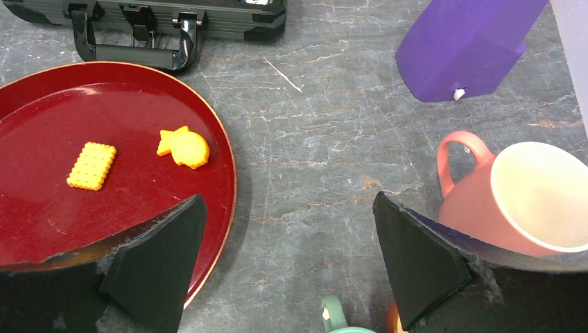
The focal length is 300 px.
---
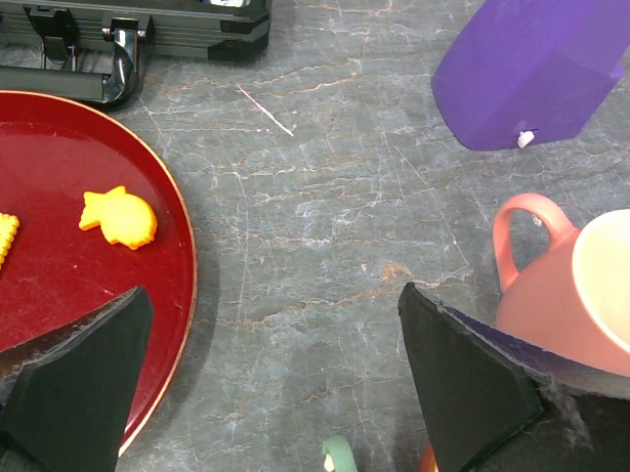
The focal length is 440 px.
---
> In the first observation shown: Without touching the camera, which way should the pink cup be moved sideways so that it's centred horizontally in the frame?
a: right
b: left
b
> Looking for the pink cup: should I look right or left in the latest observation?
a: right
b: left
a
